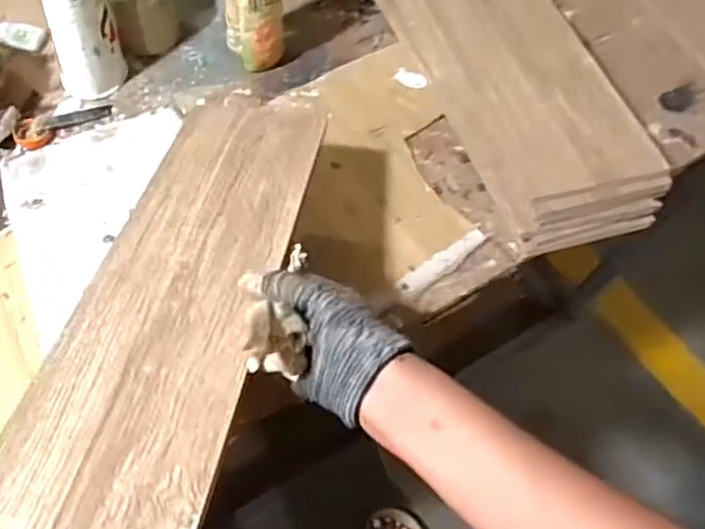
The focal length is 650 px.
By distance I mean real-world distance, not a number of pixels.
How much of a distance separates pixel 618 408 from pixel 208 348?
148.7 cm

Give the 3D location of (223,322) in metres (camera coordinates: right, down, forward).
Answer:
(-0.091, 0.040, 0.445)

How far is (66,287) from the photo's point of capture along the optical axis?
21.04 inches

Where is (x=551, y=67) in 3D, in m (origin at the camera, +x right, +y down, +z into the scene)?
(0.206, -0.213, 0.756)

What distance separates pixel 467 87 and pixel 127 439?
52.6cm

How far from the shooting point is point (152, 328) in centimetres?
43.6

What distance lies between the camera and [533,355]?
179.1 centimetres

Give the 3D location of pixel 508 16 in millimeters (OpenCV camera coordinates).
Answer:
(172, -285, 797)

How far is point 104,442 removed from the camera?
37.1 centimetres

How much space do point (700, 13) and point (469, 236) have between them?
490mm

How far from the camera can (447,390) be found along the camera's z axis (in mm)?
404

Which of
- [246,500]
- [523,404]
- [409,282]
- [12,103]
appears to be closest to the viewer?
[409,282]

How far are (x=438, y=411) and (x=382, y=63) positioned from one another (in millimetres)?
562

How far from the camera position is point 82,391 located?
395mm

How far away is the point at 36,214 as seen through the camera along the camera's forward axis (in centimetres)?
56.2

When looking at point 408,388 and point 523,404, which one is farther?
point 523,404

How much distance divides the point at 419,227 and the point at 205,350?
0.344m

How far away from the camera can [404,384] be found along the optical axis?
405 millimetres

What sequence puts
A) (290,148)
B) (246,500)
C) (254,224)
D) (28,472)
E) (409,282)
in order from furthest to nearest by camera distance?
(246,500)
(409,282)
(290,148)
(254,224)
(28,472)

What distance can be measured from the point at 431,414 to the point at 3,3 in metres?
0.848

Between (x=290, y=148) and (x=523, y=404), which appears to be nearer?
(x=290, y=148)

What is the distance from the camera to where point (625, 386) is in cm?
167.5

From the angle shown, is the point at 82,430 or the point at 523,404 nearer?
the point at 82,430
